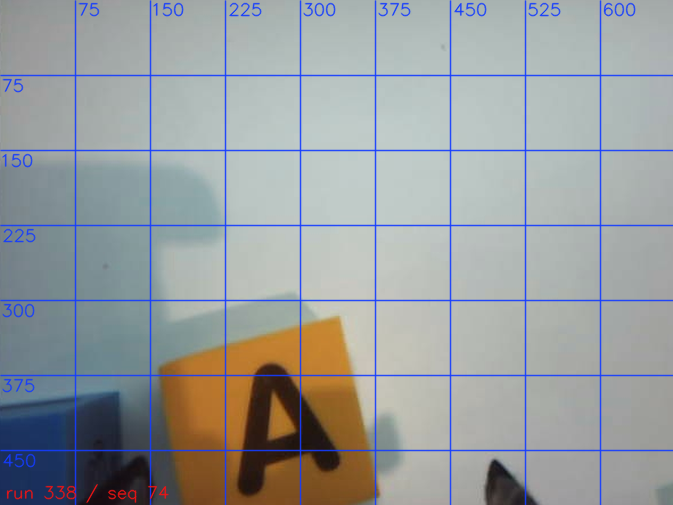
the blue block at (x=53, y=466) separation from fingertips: 0.074 m
